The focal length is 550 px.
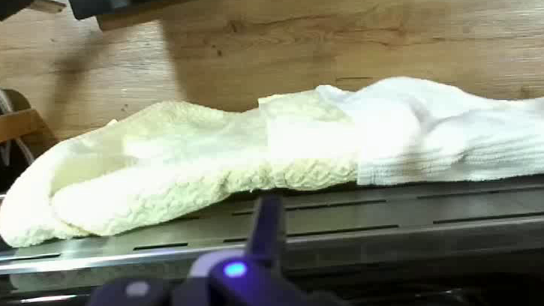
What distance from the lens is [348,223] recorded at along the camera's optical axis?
0.396 metres

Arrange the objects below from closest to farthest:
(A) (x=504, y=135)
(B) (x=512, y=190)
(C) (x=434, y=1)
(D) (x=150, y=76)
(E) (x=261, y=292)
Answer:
1. (E) (x=261, y=292)
2. (A) (x=504, y=135)
3. (B) (x=512, y=190)
4. (C) (x=434, y=1)
5. (D) (x=150, y=76)

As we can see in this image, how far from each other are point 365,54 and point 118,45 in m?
0.576

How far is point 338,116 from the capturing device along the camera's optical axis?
1.409 feet

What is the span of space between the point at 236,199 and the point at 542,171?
0.243 m

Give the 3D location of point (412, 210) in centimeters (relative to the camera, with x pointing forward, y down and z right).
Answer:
(40.8, 4.4, 10.6)

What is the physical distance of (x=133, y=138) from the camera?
500 mm

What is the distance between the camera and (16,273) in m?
0.376

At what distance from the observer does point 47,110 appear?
54.85 inches

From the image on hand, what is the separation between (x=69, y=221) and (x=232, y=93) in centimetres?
94.5

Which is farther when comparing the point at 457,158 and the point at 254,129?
the point at 254,129

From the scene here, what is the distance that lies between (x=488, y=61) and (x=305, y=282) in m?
1.088

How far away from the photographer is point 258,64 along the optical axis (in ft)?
4.303

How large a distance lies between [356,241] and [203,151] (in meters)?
0.134

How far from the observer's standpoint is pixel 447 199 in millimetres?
419

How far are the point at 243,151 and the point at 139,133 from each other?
0.146 meters

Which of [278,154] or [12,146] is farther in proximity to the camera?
[12,146]

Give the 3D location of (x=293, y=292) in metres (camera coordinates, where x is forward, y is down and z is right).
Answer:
(0.100, 0.026, 0.004)

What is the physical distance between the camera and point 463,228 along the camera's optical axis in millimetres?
370

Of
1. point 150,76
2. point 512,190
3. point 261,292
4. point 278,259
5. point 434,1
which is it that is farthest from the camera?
point 150,76

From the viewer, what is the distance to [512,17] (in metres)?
1.246

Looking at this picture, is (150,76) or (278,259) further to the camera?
(150,76)

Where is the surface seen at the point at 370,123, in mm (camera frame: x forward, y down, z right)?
(403, -22, 73)
